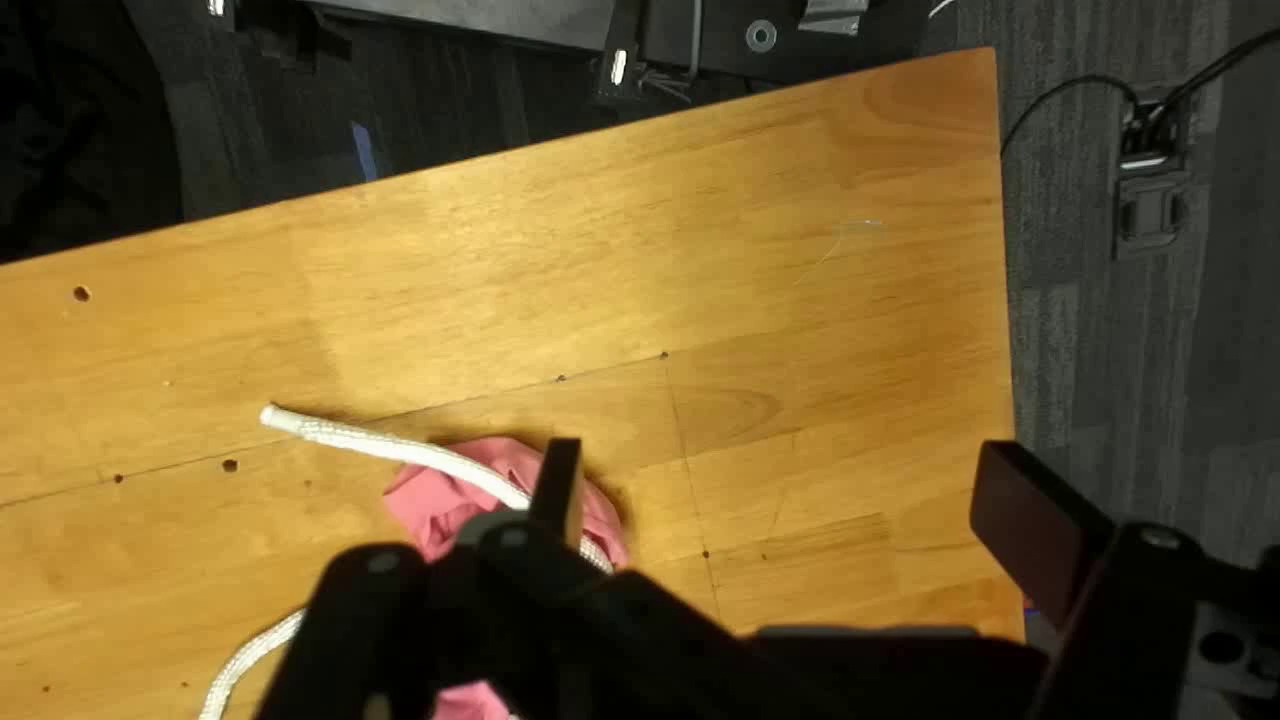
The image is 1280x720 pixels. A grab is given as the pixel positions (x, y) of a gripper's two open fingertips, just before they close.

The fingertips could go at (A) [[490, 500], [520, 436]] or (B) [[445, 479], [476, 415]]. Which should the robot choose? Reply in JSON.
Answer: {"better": "B", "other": "off_balance"}

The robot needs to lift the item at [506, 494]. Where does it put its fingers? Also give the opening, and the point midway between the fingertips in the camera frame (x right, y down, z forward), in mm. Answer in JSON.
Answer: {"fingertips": [[384, 466], [483, 415]], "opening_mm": 73, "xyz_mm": [-134, 49, 468]}

